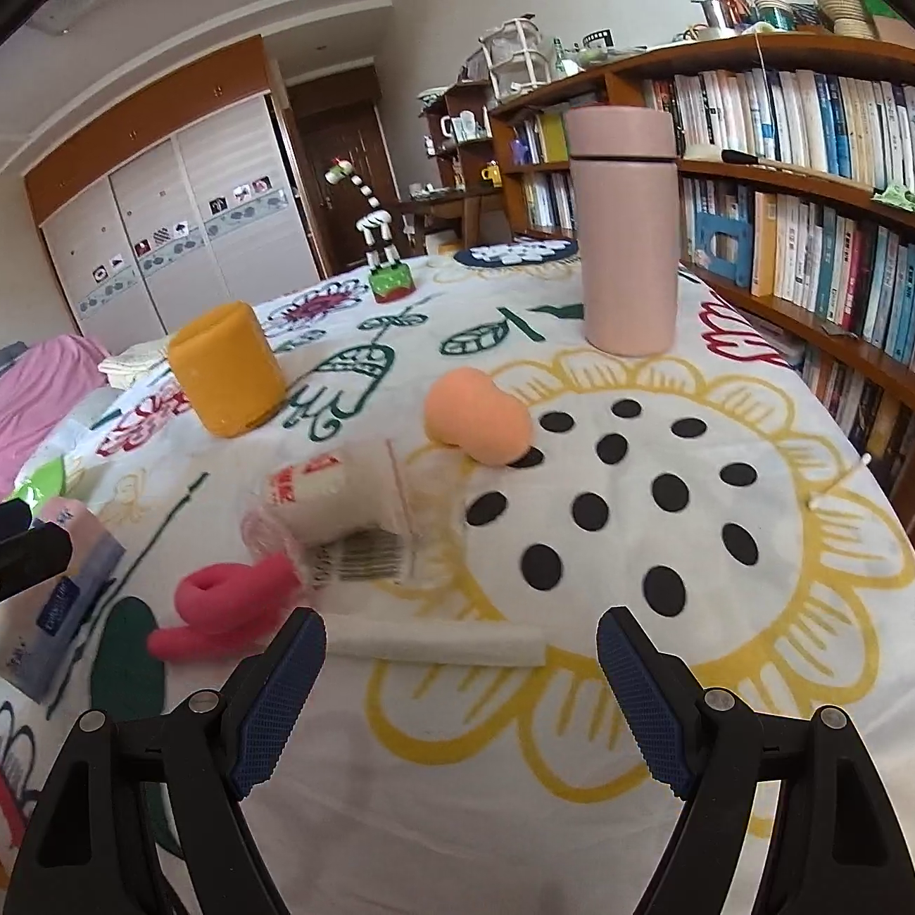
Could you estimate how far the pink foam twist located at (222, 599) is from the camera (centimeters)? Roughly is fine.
13 centimeters
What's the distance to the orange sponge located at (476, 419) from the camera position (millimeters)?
188 millimeters
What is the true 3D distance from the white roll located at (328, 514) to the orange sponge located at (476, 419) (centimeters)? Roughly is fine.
8 centimeters
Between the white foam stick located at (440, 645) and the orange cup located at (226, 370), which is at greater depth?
the orange cup
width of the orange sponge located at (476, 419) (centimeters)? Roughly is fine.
3 centimeters
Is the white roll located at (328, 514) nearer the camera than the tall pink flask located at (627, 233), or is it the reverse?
the white roll
